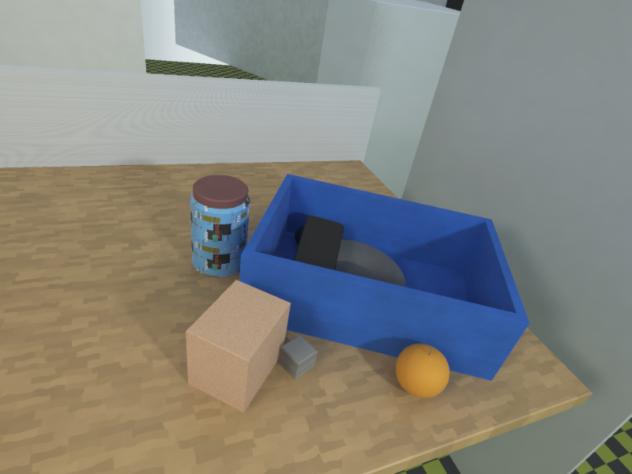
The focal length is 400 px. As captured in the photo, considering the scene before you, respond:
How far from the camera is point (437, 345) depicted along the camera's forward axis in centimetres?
55.6

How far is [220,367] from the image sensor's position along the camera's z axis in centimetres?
45.0

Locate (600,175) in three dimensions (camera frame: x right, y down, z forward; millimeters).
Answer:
(525, -113, 740)

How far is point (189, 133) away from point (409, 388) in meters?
0.73

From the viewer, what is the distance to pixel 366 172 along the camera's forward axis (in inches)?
42.89

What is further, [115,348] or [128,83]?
[128,83]

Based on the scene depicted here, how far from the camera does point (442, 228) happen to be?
2.406ft

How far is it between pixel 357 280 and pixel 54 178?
69.0 centimetres

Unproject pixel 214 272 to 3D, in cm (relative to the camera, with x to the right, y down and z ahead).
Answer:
(-16.4, 5.8, 64.9)

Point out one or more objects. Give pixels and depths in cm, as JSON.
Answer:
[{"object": "block", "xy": [297, 356], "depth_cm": 51.5}, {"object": "box", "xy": [236, 344], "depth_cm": 43.8}, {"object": "jar", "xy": [219, 224], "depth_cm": 59.6}, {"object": "phone", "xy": [320, 242], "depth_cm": 69.4}]

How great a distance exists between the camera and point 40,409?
0.45 m

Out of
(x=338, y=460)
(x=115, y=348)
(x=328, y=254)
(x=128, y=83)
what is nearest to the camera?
(x=338, y=460)

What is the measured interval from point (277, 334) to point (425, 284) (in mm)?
340

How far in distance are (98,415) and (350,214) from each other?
0.49 meters

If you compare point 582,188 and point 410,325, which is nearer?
point 410,325

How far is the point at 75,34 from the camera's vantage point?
150.8 centimetres

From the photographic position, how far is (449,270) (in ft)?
2.54

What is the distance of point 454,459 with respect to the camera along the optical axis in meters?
1.20
